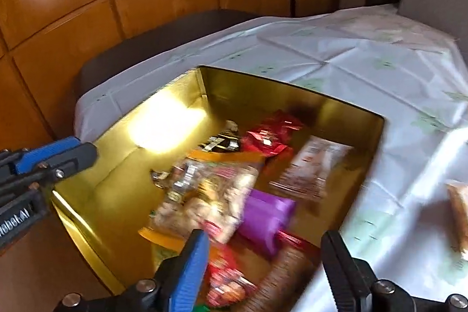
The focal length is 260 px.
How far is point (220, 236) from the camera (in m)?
0.180
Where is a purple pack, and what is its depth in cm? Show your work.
Pixel: (266, 218)
Edges: (253, 244), (274, 195)
Size in the image = √((274 − 253)² + (244 − 195)²) = 53 px
Actual size ≈ 4.2 cm
Distance from the camera = focal length × actual size / size in the image = 260 × 4.2 / 53 = 20.6 cm
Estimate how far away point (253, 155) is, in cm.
21.5
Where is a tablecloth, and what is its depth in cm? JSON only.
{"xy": [394, 90], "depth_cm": 36.2}
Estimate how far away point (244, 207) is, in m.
0.205
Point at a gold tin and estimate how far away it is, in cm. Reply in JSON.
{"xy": [356, 163], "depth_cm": 27.0}
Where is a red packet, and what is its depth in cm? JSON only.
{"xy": [270, 135], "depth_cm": 28.7}
